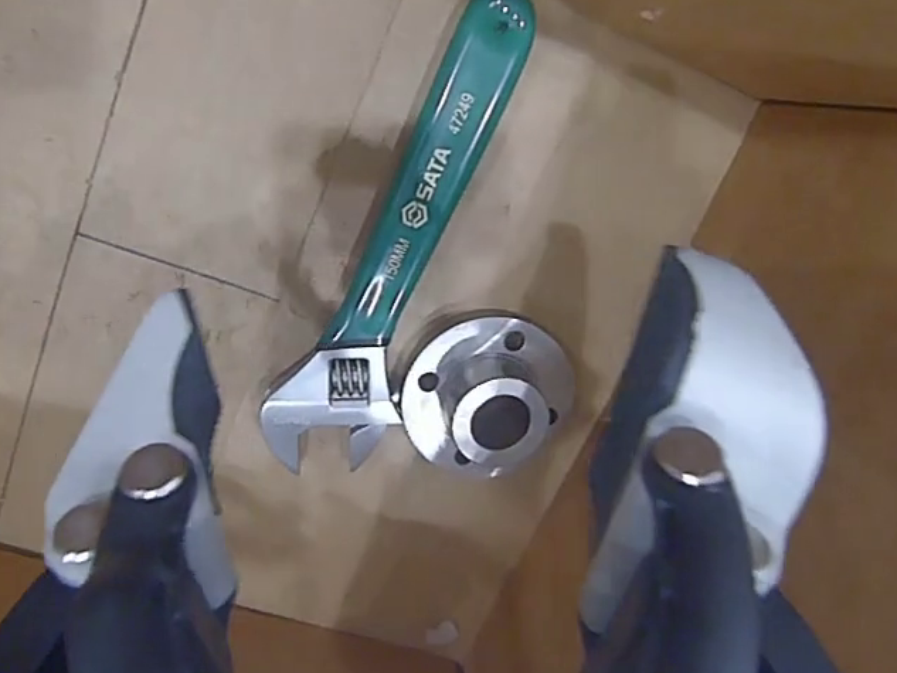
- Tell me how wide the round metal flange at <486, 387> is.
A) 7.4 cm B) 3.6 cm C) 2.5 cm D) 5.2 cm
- D) 5.2 cm
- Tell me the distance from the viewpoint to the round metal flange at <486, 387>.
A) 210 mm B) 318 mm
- A) 210 mm
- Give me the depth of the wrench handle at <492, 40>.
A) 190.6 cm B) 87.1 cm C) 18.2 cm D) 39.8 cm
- C) 18.2 cm
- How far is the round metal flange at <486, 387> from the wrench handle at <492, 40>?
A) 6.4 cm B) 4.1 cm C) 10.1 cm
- C) 10.1 cm
